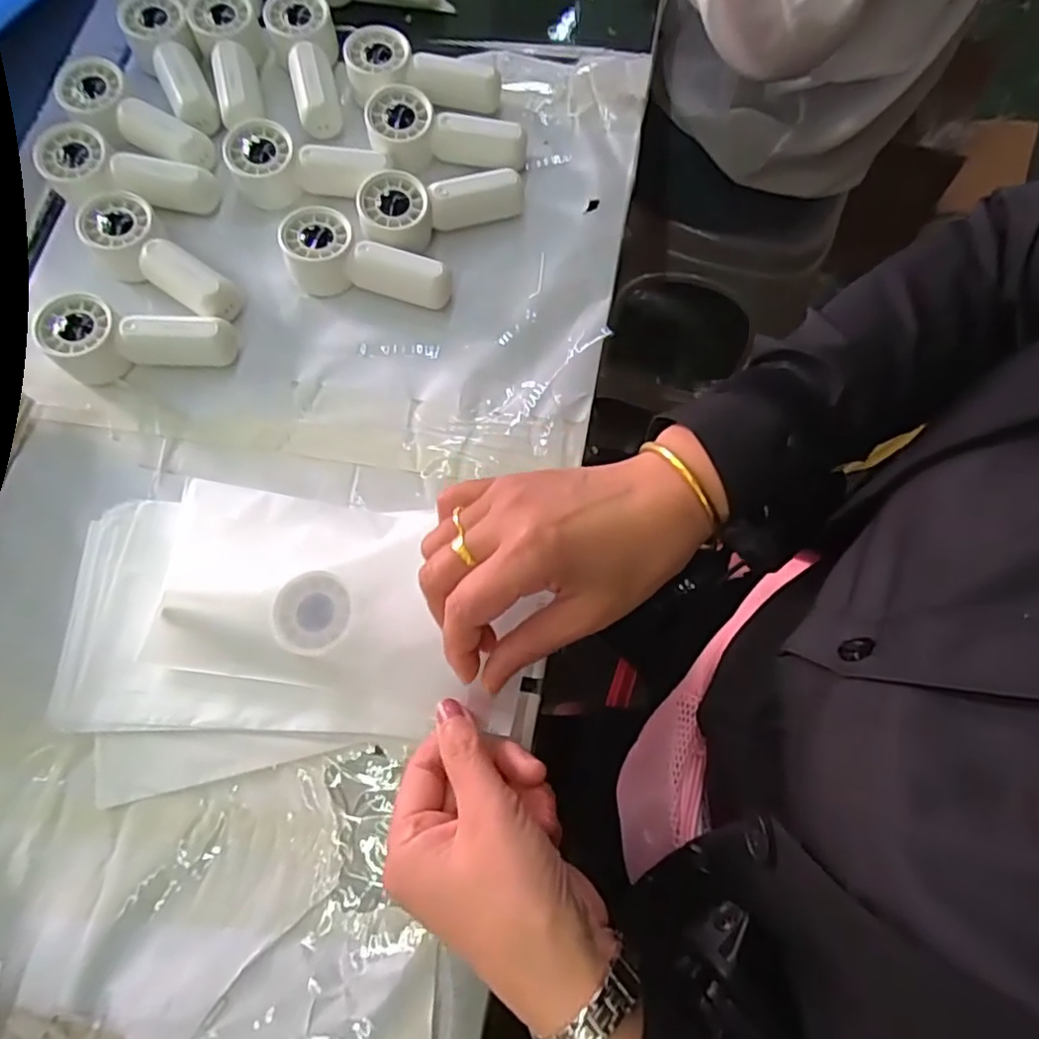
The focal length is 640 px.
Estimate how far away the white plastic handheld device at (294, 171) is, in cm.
44.4
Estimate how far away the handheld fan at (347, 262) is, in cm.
42.1
